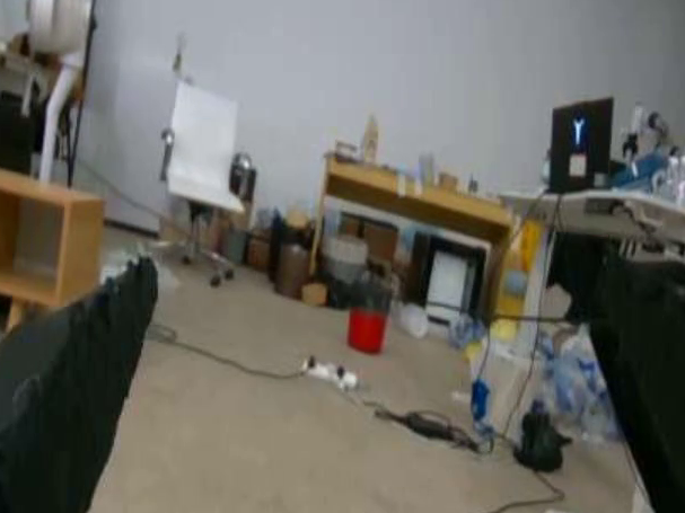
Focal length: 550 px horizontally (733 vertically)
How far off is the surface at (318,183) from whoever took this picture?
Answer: about 4.72 m
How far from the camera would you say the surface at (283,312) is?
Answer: about 3.16 m
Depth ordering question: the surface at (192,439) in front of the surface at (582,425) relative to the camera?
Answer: yes
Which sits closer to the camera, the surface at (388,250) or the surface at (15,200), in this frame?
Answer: the surface at (15,200)
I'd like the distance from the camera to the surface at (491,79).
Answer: about 4.82 m
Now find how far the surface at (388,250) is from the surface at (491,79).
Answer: about 1.53 m
